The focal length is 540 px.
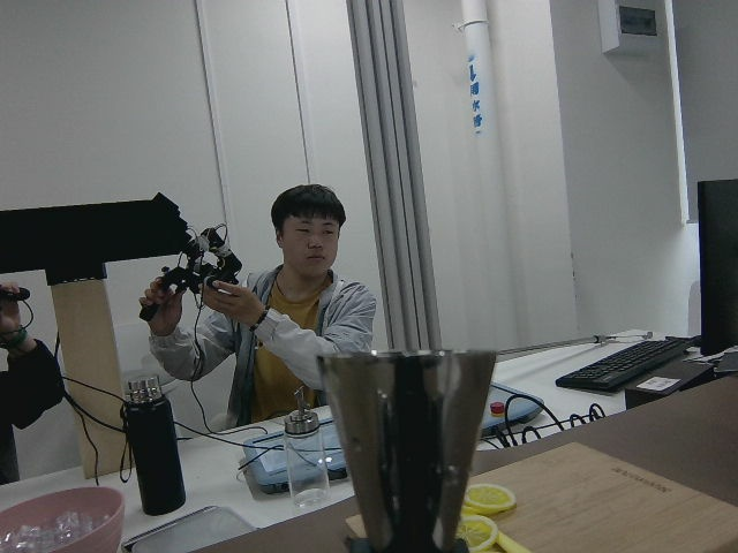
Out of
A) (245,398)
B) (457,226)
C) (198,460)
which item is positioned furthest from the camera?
(457,226)

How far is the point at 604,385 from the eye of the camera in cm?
121.8

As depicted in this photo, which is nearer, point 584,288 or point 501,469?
point 501,469

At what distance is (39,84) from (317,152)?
3.891ft

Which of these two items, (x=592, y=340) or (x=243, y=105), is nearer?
(x=592, y=340)

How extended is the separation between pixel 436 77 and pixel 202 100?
125.3 cm

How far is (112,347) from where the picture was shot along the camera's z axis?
108.7 centimetres

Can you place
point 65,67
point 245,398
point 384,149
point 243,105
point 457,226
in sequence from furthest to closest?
point 457,226
point 243,105
point 65,67
point 245,398
point 384,149

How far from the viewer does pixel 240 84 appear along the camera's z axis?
247.9 centimetres

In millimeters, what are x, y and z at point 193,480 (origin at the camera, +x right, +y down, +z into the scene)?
(-334, 381, 1014)

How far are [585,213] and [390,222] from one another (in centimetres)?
200.4

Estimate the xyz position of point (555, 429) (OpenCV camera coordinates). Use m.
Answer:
(0.359, 0.290, 1.037)

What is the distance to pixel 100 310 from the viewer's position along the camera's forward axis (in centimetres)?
107.4

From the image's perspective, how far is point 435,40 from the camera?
289.6 centimetres

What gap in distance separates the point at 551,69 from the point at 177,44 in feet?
5.387

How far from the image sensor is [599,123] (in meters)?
2.408

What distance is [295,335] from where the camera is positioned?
1258 mm

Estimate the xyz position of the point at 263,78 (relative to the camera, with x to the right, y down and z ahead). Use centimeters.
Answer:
(-49.9, -94.5, 252.3)

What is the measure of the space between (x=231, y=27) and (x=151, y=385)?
2.063 meters

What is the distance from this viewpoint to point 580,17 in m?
2.336

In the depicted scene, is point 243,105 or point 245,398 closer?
point 245,398

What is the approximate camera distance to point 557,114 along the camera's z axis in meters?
2.336

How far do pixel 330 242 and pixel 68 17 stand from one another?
5.394 feet
